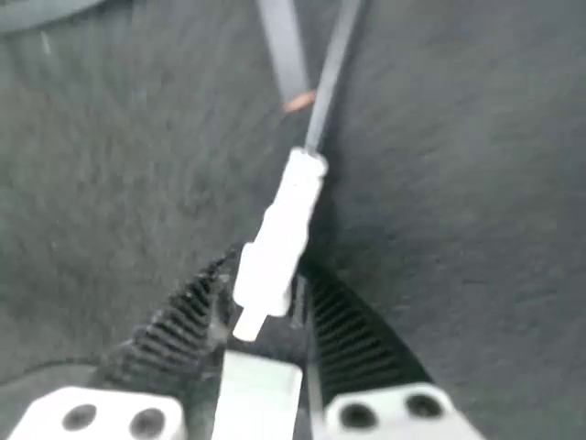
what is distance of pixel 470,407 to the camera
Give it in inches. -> 5.9
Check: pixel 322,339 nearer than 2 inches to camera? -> no
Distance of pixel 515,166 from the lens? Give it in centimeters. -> 10.3
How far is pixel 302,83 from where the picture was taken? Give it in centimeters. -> 9.6
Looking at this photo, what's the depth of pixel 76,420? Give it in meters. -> 0.075
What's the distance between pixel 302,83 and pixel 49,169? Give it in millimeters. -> 72
